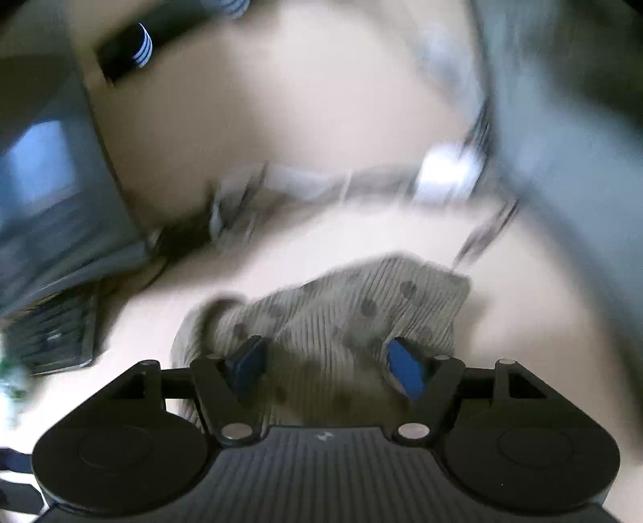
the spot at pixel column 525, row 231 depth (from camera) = 27 centimetres.
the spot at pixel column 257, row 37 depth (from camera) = 29 centimetres.
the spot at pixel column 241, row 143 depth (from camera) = 38 centimetres.
